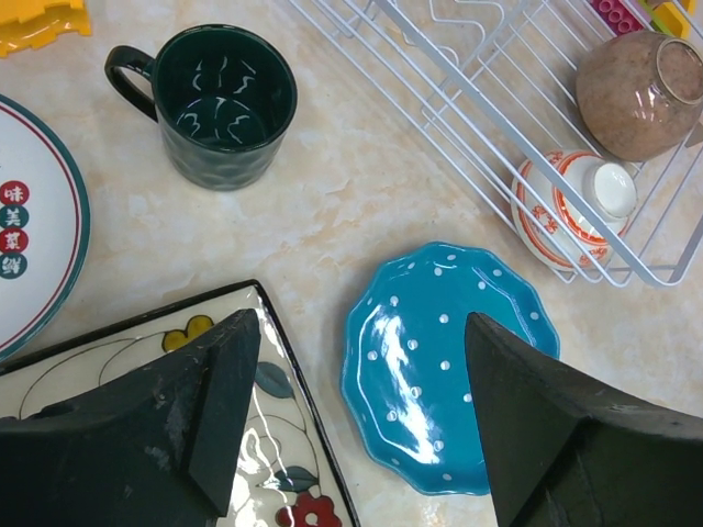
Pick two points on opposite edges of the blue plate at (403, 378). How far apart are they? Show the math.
True size ≈ 19.1 cm
Edge pixels: (386, 465), (494, 256)
Size in pixels = √((494 − 386)² + (465 − 256)²) = 235 px
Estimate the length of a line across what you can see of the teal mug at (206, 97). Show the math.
True size ≈ 9.2 cm
Edge pixels: (162, 132), (271, 47)
Size in pixels = √((271 − 162)² + (132 − 47)²) = 138 px
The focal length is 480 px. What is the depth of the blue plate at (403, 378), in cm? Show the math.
Distance from the camera = focal length × true size ÷ size in pixels = 480 × 19.1 ÷ 235 = 39.0 cm
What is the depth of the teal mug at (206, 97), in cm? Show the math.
Distance from the camera = focal length × true size ÷ size in pixels = 480 × 9.2 ÷ 138 = 32.0 cm
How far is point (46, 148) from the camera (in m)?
0.317
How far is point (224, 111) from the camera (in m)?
0.370
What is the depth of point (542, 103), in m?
0.493
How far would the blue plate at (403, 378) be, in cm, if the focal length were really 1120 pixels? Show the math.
Distance from the camera = focal length × true size ÷ size in pixels = 1120 × 19.1 ÷ 235 = 91.0 cm
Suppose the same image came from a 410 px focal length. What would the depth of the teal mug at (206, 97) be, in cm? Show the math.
Distance from the camera = focal length × true size ÷ size in pixels = 410 × 9.2 ÷ 138 = 27.3 cm
